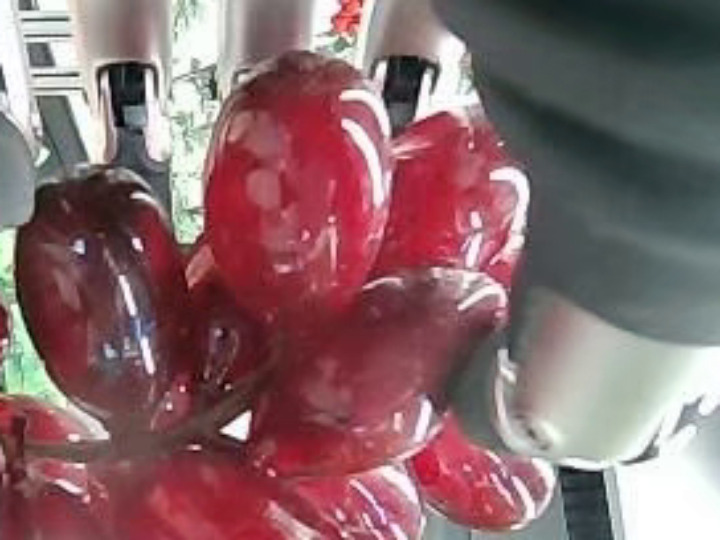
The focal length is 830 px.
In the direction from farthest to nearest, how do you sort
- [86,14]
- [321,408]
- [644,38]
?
[86,14]
[321,408]
[644,38]

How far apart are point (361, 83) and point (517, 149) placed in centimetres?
4.3

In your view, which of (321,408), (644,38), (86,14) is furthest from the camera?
(86,14)

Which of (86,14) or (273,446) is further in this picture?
(86,14)

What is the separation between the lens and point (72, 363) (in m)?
0.105

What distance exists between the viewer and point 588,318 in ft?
0.264

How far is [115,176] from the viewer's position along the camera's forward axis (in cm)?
11.7

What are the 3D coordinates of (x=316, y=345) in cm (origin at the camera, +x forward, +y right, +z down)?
(10.4, -0.6, 0.9)

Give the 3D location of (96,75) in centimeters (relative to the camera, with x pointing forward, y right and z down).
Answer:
(14.5, -4.6, -3.3)

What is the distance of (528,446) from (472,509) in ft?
0.144

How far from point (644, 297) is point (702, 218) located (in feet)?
0.036

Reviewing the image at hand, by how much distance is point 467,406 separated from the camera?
101 millimetres

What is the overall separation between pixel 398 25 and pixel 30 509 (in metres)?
0.094

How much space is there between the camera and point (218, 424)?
0.108 meters

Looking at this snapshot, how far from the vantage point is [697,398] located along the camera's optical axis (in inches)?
3.46

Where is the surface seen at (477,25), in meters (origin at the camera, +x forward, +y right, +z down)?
(0.066, 0.008, -0.017)

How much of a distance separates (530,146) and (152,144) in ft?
0.312

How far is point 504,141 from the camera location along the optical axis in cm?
7.5

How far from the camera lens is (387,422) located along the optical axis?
0.331 ft

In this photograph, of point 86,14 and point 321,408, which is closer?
point 321,408

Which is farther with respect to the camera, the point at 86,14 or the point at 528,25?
the point at 86,14

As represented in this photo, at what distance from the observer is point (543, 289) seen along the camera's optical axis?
8.2 centimetres
